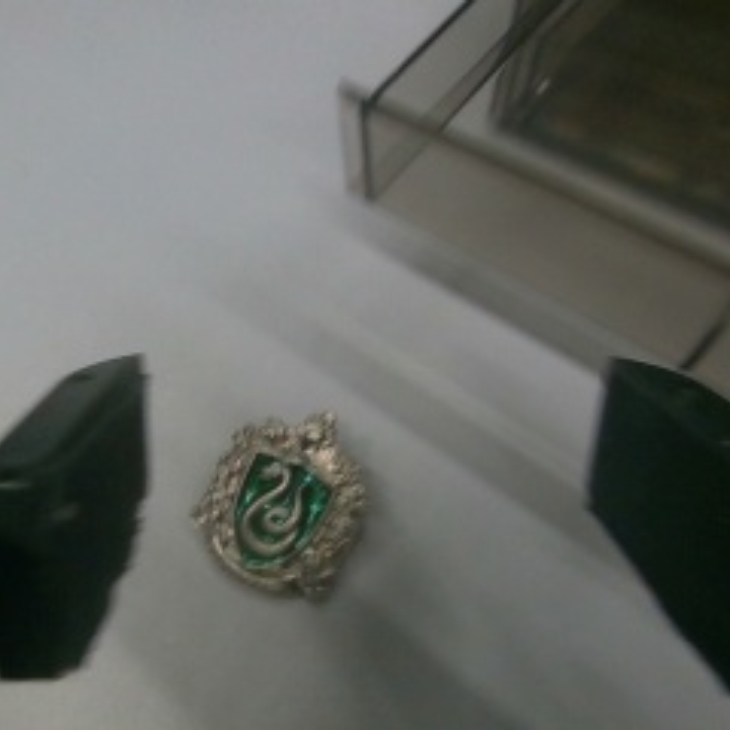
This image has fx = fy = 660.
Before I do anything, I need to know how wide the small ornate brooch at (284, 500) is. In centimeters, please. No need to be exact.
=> 3
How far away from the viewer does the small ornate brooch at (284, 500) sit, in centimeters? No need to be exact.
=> 14
